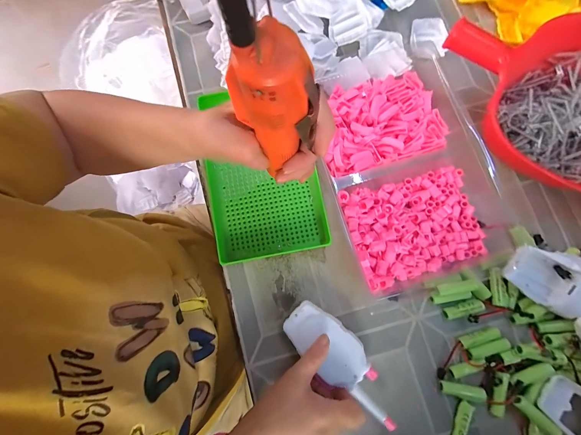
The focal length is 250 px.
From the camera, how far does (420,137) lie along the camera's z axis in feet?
1.115

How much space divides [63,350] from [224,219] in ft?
0.708

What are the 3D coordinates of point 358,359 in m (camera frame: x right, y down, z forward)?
(0.081, 0.170, 0.302)

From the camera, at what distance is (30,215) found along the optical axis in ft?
0.601

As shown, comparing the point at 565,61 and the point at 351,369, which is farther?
the point at 565,61

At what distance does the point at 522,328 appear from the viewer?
13.12 inches

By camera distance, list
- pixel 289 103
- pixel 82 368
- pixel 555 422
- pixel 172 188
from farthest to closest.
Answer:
pixel 172 188 → pixel 555 422 → pixel 82 368 → pixel 289 103

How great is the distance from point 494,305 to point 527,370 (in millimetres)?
84

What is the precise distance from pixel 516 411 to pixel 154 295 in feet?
1.472

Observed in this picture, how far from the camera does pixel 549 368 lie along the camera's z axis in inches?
12.15

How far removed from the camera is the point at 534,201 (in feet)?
1.216

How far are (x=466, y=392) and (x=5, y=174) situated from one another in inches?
20.21

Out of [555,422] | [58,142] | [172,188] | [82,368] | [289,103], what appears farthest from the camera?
[172,188]

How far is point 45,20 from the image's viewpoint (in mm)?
1347

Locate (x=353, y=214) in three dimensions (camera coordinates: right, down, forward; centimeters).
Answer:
(8.2, -0.4, 32.8)

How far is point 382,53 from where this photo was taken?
394mm

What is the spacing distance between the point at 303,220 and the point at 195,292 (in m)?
0.169

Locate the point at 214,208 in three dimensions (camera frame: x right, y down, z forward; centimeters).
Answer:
(-10.9, -1.2, 36.4)

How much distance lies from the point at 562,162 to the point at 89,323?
1.839ft

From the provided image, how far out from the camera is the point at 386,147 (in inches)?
13.85

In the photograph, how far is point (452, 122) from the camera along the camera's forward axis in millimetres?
397

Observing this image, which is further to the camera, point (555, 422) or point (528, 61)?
point (528, 61)
